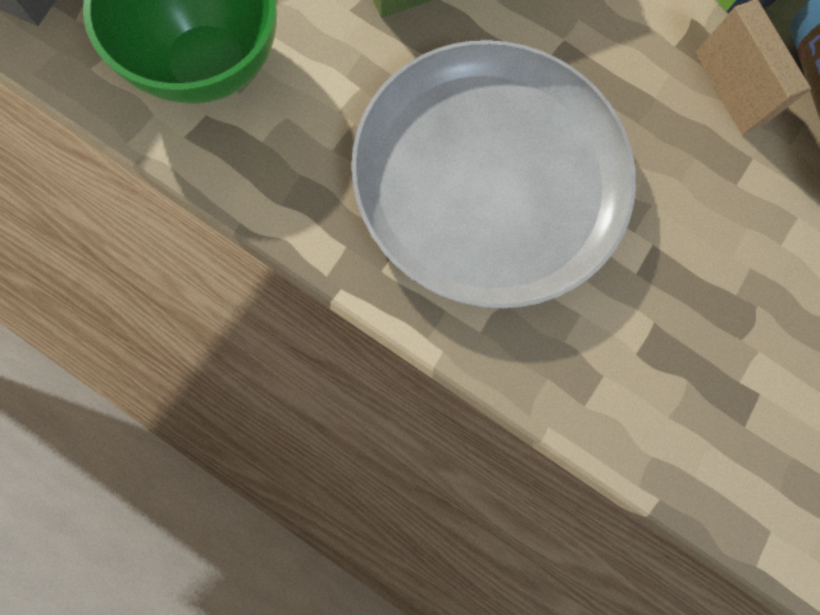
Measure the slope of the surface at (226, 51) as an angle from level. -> roughly 0 deg
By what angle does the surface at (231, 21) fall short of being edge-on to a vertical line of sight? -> roughly 47 deg
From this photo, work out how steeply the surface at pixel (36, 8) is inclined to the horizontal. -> roughly 90 deg
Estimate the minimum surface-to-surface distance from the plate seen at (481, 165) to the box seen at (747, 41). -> roughly 74 millimeters
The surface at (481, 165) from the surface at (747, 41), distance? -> roughly 155 millimeters
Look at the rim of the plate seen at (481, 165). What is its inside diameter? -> roughly 146 millimeters
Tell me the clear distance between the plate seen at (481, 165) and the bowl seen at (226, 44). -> roughly 55 millimeters
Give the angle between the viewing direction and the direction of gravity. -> roughly 12 deg
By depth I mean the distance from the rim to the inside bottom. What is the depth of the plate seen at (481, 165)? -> roughly 13 millimeters
